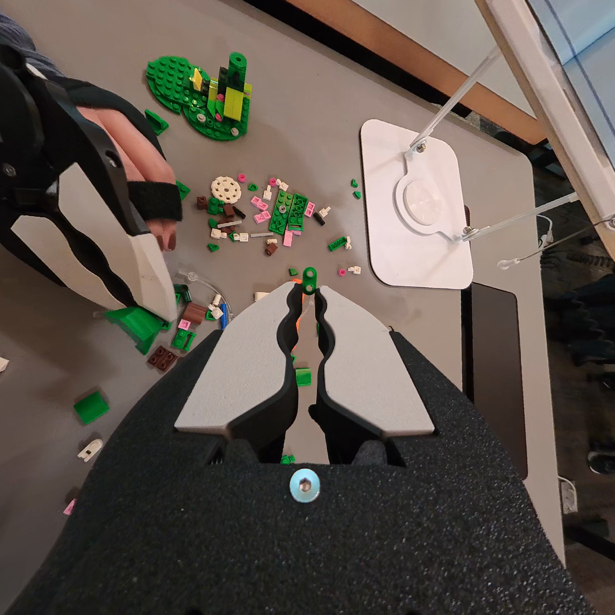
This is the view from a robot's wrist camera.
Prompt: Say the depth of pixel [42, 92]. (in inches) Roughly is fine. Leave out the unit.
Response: 5

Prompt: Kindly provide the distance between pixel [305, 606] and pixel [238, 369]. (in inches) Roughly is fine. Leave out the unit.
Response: 2

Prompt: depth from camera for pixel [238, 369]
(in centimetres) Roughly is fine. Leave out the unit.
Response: 8

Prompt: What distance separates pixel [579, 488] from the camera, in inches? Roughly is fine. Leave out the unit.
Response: 57

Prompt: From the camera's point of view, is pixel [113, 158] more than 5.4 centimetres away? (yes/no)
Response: yes

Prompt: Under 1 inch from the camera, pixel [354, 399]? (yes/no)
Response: no

